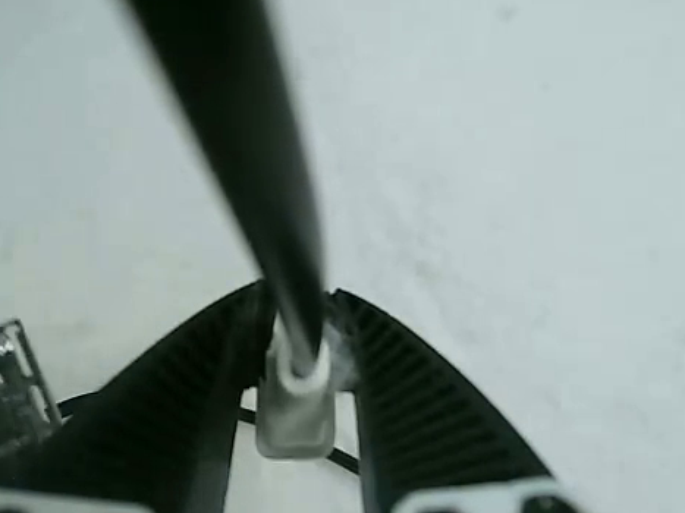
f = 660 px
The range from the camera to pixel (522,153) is 251 mm.
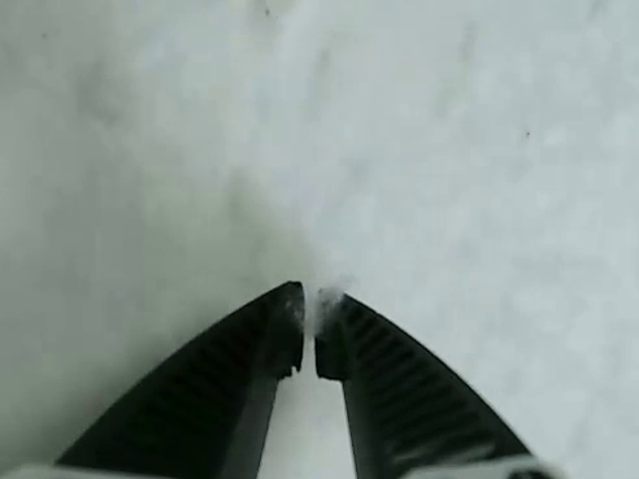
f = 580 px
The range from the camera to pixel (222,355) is 108 mm.
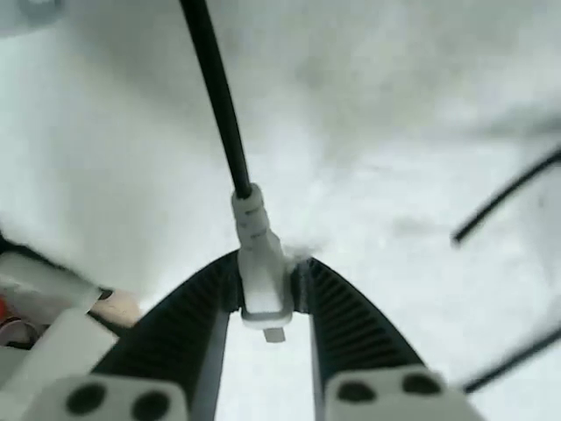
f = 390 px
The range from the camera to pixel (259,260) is 116 mm.
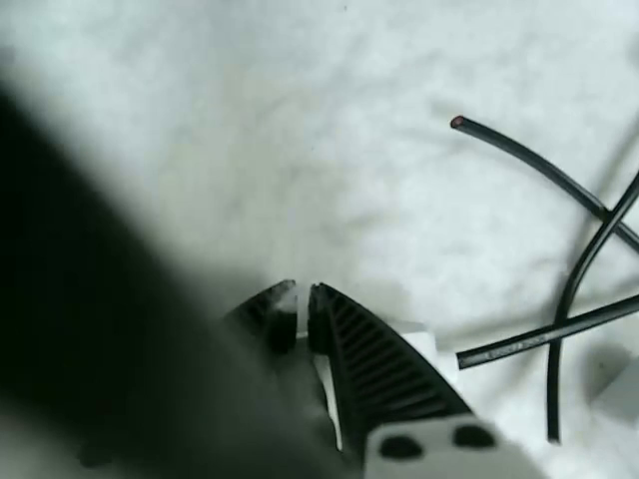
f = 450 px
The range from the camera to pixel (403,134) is 133 mm.
